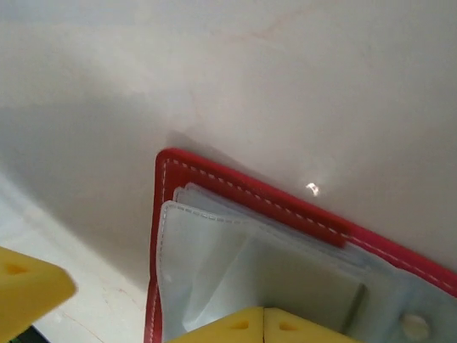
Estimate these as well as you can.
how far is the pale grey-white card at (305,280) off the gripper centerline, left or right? Something like 0.4 in right.
